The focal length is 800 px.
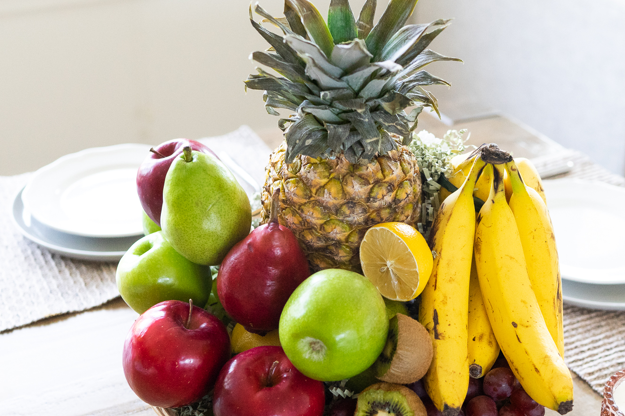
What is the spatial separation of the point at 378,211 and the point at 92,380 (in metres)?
0.39

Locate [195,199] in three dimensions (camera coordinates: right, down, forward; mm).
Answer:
(-114, -9, 794)

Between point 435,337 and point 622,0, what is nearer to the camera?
point 435,337

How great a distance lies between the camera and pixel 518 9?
2.34 m

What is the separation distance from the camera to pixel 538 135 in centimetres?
144

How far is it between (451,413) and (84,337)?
19.2 inches

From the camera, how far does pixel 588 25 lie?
2099mm

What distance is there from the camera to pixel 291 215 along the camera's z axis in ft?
2.71

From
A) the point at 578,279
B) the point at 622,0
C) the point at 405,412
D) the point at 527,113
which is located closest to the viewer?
the point at 405,412

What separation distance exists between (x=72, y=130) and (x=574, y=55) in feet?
5.00

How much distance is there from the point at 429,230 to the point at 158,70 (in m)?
1.88

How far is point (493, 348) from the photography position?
77 centimetres

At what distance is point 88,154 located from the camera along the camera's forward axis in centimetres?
132

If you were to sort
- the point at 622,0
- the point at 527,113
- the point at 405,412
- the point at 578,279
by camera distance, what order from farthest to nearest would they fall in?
the point at 527,113
the point at 622,0
the point at 578,279
the point at 405,412

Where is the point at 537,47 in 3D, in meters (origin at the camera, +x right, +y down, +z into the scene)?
(0.65, -0.47, 2.31)

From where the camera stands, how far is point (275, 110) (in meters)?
0.82

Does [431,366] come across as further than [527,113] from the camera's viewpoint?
No

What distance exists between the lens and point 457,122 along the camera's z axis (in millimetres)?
1502

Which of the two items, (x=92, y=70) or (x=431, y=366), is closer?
(x=431, y=366)

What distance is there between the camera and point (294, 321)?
69cm

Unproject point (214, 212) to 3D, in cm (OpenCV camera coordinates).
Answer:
(-10, 0, 80)

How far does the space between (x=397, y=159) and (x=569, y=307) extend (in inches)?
13.7

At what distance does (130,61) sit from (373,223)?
74.8 inches
